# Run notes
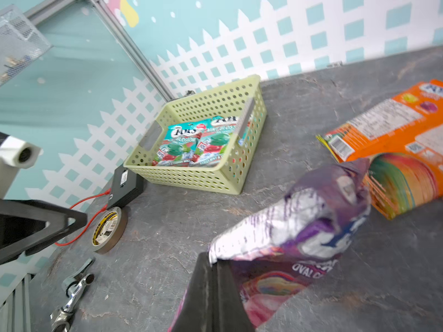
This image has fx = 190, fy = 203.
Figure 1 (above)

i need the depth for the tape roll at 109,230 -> roughly 42.7 cm
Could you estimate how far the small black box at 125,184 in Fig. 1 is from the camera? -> roughly 49.7 cm
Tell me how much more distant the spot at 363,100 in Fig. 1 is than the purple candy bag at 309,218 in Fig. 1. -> roughly 24.5 cm
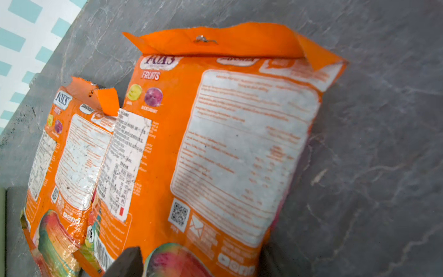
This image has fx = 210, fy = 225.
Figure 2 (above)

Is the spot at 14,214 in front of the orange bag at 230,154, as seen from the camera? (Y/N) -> N
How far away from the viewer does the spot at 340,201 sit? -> roughly 9.3 cm
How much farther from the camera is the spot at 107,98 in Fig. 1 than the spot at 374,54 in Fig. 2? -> 54.5 cm
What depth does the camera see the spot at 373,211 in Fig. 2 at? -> roughly 8.7 cm
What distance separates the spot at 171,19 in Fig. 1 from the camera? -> roughly 52.6 cm
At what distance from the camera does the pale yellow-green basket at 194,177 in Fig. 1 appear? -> roughly 32.3 cm
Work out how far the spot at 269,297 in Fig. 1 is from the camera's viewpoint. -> roughly 10.1 cm
